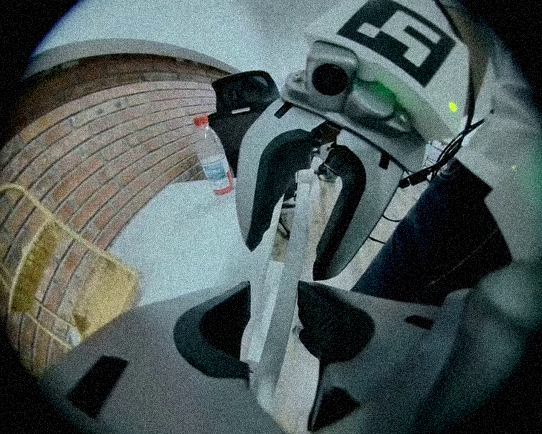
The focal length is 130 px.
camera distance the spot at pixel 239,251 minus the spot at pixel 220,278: 3.7 centimetres.
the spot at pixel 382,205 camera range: 7.7 centimetres.
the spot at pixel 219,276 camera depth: 20.7 centimetres.
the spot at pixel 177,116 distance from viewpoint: 49.3 centimetres.
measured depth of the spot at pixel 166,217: 34.8 centimetres.
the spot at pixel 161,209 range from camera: 39.0 centimetres.
